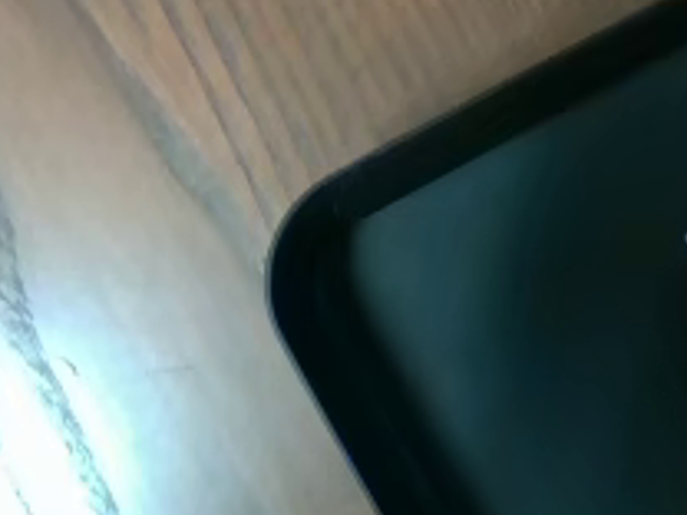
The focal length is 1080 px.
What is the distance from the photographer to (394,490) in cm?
26.9

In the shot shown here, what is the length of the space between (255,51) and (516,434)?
0.12 metres

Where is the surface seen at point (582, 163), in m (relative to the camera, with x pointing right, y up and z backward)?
(0.060, 0.023, -0.271)

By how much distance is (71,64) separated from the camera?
27.6cm

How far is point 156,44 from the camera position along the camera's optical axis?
0.28m

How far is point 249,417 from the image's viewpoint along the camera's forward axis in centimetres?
27.6

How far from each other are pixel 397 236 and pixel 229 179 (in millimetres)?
44

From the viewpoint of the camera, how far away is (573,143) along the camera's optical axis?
0.27 m

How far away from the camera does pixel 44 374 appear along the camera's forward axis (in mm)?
276

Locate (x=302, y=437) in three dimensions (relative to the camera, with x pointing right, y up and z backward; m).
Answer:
(-0.010, -0.047, -0.275)

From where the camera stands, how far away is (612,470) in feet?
0.89

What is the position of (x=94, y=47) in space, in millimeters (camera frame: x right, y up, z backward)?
(-61, 50, -276)

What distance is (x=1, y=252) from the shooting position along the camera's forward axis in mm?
276

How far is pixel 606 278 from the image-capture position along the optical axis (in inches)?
10.68

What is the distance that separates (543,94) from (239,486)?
0.12 m

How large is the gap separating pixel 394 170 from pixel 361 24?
0.04 metres
